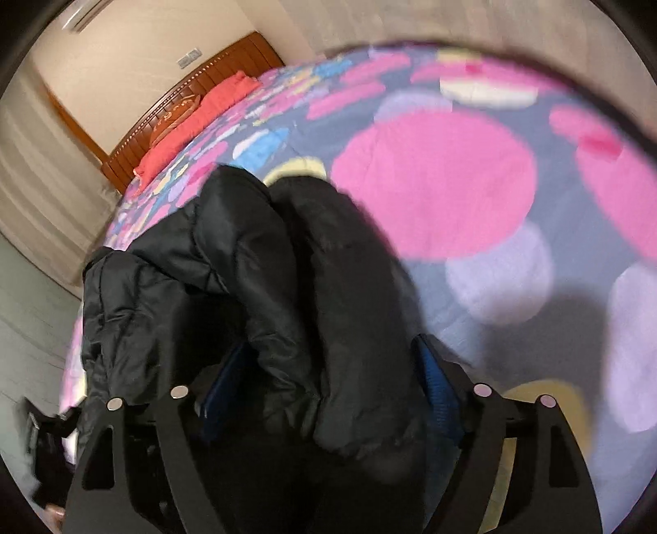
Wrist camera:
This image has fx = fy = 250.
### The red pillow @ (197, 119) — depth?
37.5 in, roughly.

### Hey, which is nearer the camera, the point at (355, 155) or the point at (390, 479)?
The point at (390, 479), I think.

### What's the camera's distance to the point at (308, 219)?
I'd say 5.2 in.

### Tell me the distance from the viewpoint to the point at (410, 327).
4.3 in.

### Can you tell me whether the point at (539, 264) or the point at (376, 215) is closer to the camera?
The point at (539, 264), by the look of it.

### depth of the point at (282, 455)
About 3.2 in.

